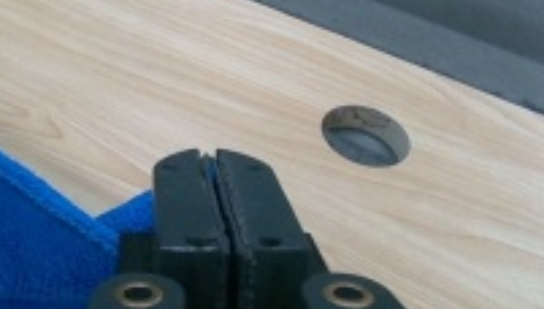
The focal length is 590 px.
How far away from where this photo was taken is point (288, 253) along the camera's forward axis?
79 mm

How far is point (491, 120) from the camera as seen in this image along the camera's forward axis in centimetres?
38.1

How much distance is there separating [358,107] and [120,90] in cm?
14.2

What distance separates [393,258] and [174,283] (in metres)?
0.232

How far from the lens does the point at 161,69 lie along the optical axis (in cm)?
35.4

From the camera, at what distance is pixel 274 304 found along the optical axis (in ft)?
0.258

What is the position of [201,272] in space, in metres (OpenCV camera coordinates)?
(-0.009, 0.016, 0.077)

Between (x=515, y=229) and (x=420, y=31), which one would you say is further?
(x=420, y=31)

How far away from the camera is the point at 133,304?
6.6 cm

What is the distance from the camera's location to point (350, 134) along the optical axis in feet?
1.154

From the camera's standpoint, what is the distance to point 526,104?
1.427 meters

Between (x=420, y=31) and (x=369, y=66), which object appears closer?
(x=369, y=66)

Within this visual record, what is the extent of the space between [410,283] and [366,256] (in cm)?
2.2

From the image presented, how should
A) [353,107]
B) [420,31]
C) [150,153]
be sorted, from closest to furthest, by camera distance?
[150,153], [353,107], [420,31]

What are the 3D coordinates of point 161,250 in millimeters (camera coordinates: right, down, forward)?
(-15, 13, 76)

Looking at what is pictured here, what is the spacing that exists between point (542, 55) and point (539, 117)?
50.63 inches

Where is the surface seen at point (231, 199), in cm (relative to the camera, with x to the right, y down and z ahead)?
(-0.7, 0.7, 9.3)

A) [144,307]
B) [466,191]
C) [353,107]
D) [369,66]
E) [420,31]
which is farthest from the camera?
[420,31]

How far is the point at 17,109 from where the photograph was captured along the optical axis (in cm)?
30.6

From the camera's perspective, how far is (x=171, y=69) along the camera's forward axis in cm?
35.6

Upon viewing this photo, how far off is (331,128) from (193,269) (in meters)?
0.278

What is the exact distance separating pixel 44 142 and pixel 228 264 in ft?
0.796

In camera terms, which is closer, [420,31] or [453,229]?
[453,229]
